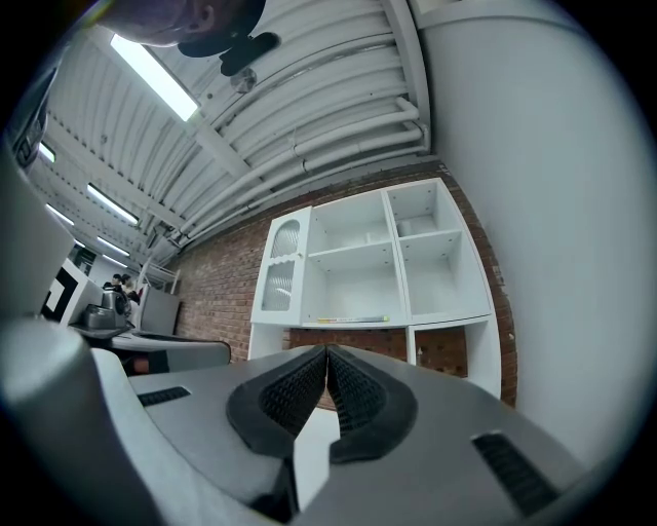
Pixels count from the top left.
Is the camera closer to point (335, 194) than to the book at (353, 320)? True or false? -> false
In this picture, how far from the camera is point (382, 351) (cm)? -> about 72.5 centimeters
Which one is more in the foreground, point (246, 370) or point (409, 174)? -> point (246, 370)
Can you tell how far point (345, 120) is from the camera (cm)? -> about 114.3 centimeters
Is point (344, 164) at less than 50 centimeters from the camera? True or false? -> false
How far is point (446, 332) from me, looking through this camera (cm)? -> about 64.2 centimeters
